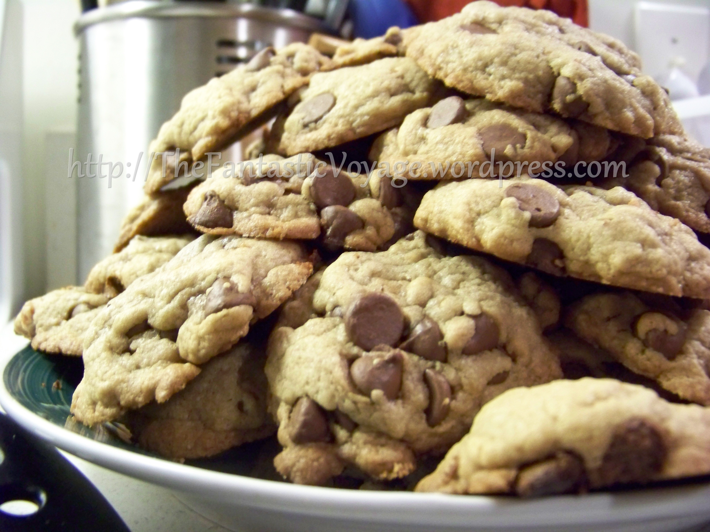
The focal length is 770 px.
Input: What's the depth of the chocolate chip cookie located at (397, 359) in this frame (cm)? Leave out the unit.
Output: 17.7
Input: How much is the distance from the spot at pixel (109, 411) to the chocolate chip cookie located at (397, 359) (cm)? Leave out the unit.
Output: 7.5
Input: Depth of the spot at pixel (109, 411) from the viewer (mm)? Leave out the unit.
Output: 193
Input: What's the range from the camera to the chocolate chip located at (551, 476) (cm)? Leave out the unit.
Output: 14.4
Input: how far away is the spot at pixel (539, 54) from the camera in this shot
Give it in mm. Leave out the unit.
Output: 218
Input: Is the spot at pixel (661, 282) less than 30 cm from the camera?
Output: yep
